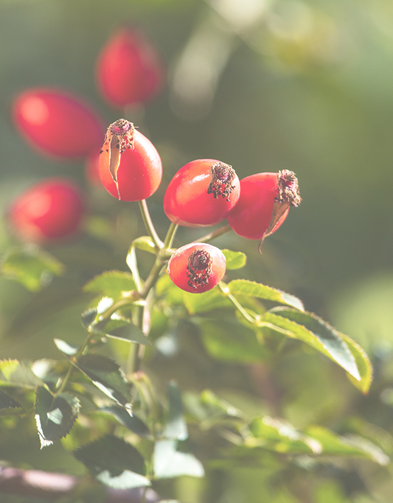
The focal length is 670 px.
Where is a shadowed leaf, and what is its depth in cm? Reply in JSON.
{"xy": [54, 415], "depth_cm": 13.7}
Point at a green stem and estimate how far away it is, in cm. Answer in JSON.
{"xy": [149, 224], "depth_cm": 14.1}
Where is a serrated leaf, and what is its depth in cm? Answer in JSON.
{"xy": [315, 335], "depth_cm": 14.0}
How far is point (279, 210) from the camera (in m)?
0.135
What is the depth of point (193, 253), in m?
0.128
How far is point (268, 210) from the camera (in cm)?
13.8
